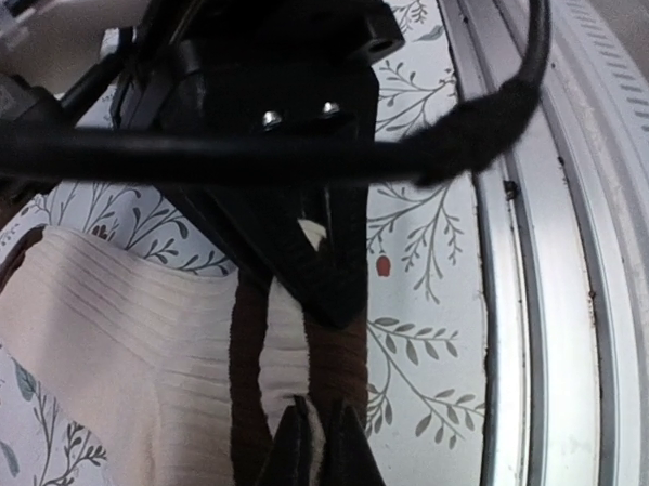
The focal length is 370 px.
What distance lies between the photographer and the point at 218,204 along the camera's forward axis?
0.093m

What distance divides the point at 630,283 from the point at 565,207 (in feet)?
0.139

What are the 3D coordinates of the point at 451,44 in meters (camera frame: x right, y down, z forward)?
(0.076, -0.118, 0.190)

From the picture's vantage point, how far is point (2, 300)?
0.156m

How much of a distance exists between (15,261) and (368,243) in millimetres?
198

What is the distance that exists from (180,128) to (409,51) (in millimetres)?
165

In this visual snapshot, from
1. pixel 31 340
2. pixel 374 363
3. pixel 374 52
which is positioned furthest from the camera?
pixel 31 340

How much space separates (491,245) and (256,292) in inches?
3.47

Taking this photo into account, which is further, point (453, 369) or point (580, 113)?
point (580, 113)

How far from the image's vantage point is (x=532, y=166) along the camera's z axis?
14.3 cm

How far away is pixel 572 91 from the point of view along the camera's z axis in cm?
15.7

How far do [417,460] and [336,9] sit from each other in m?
0.131

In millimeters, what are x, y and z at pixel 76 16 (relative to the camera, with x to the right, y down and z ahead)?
(-56, -51, 60)

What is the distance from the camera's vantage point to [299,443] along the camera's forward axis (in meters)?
0.073

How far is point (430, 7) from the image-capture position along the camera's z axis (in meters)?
0.214

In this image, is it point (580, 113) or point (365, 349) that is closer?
point (365, 349)

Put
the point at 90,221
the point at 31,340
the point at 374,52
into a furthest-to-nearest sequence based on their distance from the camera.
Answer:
the point at 90,221
the point at 31,340
the point at 374,52

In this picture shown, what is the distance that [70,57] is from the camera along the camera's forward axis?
6.9 cm

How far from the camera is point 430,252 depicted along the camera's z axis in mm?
135

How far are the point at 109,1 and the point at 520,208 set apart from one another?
6.11 inches

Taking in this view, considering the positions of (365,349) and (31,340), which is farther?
(31,340)

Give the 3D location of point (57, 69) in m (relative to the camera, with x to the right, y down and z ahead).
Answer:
(-0.067, -0.043, 0.069)

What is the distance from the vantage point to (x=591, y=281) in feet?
0.382
